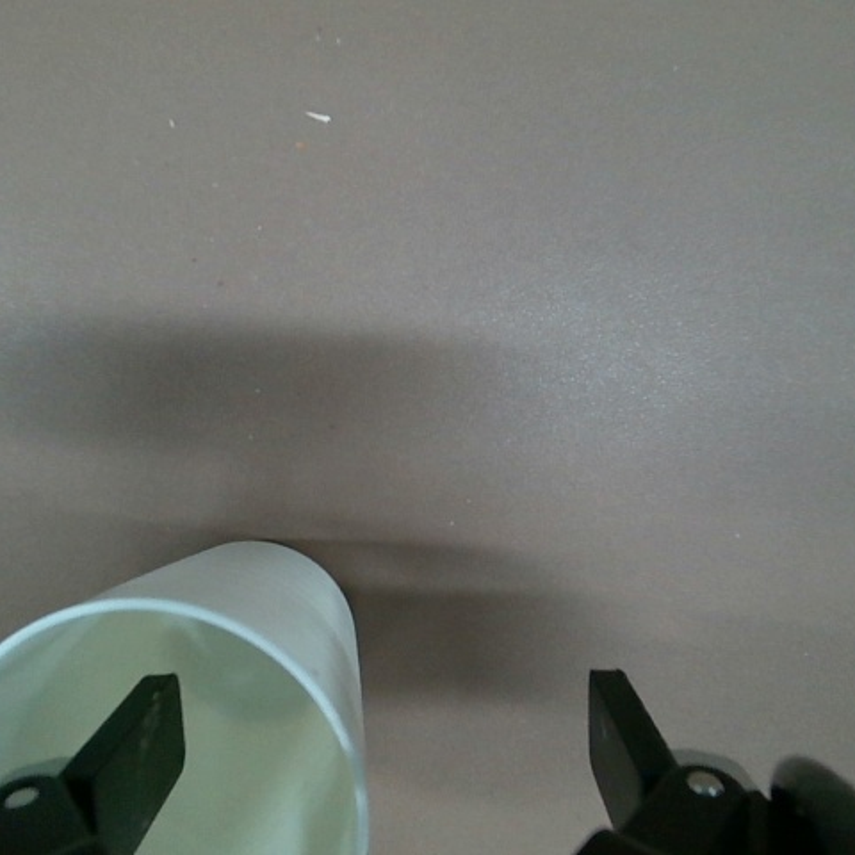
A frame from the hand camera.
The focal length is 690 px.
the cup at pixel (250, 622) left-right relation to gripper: left
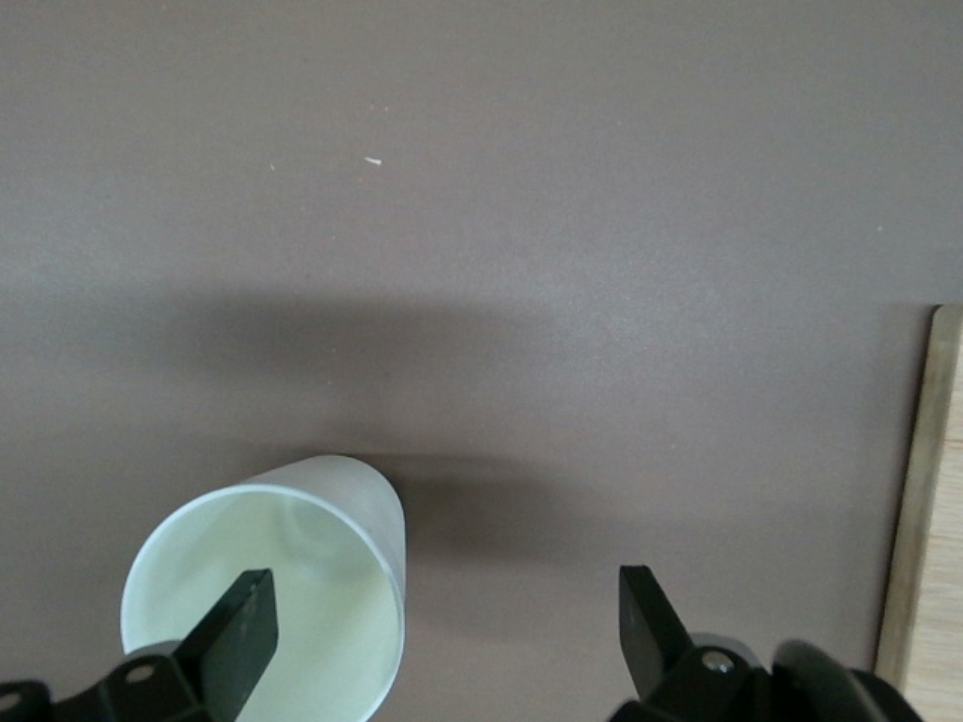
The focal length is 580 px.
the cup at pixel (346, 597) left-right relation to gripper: left
